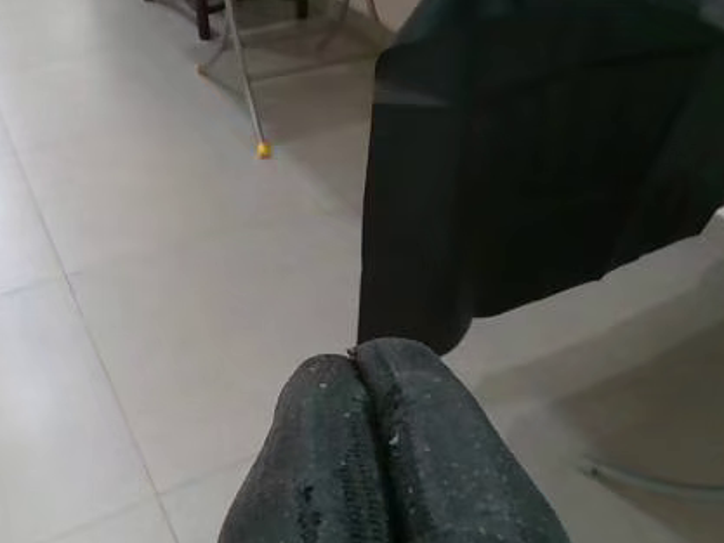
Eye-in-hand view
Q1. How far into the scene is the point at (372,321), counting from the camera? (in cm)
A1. 88.1 cm.

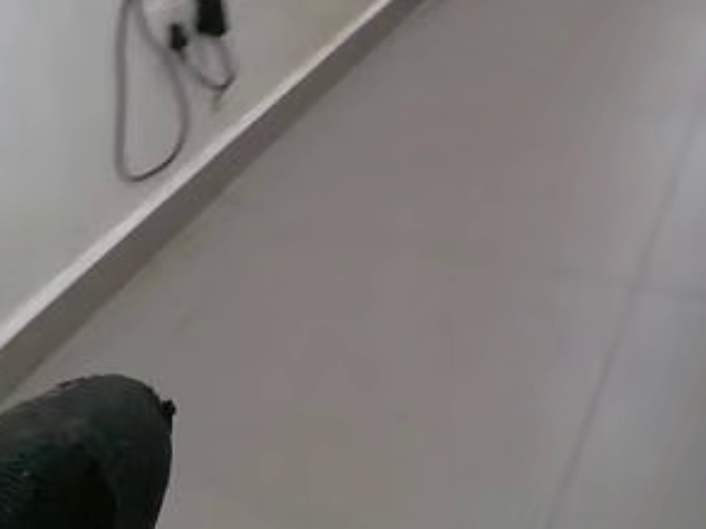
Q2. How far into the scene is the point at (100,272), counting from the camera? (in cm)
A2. 129.4 cm.

